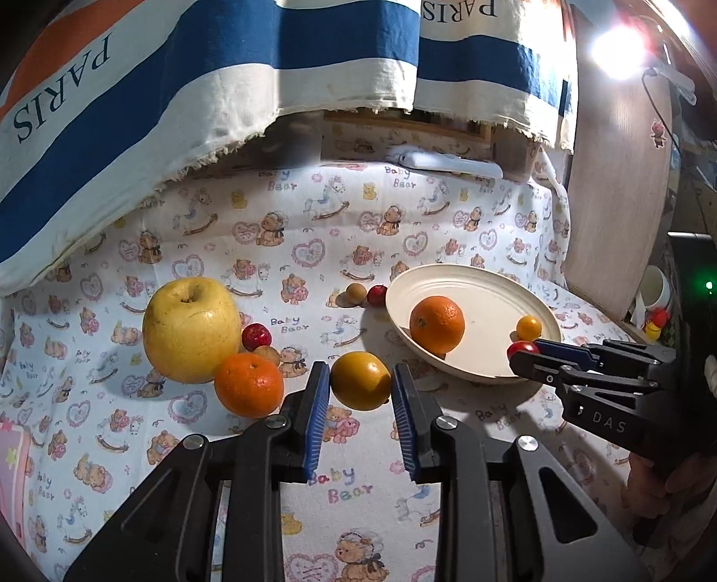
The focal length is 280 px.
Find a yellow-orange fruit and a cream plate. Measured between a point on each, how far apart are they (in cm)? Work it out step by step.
Yellow-orange fruit: at (360, 380), depth ≈ 11.7 cm
Cream plate: at (488, 291), depth ≈ 32.4 cm
Gap across the image ≈ 17.2 cm
Depth gap = 32.4 − 11.7 = 20.7 cm
Distance = √(gap across the image² + depth gap²) = √(17.2² + 20.7²) = 26.9 cm
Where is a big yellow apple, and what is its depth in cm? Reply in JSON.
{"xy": [190, 329], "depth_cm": 16.5}
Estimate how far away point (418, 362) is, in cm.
23.6
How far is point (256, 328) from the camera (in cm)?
23.3
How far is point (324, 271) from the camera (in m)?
0.307
